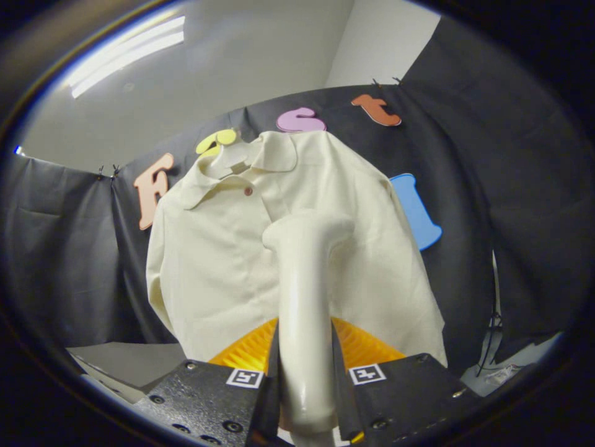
- Tell me how far into the scene the garment steamer at column 302, row 298 sits, measured from the camera. Report lengths in metres. Digits only.
= 0.124
- I'd like to know which is nearer the camera: the spot at column 245, row 119 or the spot at column 460, row 225.
= spot at column 460, row 225
- is the camera less than 0.11 m away from the spot at column 225, row 344
= Nope.
